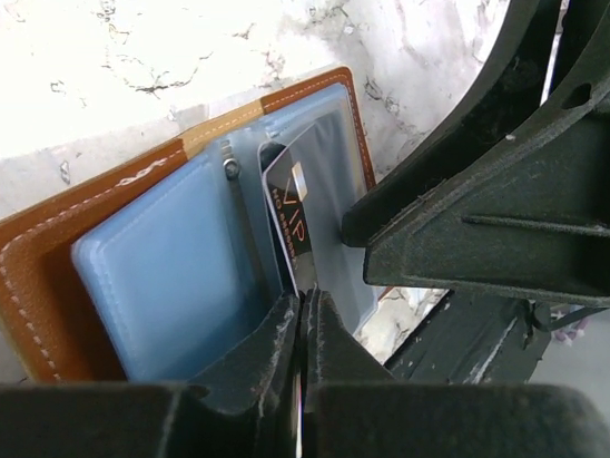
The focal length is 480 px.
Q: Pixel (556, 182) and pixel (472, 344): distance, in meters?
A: Just about 0.181 meters.
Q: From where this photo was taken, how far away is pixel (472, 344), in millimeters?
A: About 301 millimeters from the camera.
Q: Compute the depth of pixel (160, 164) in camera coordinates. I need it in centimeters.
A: I'd say 13.1 centimeters.
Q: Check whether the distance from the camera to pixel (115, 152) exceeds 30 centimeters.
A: no
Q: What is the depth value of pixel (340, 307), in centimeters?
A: Maybe 18.5 centimeters.
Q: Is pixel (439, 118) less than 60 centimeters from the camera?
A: yes
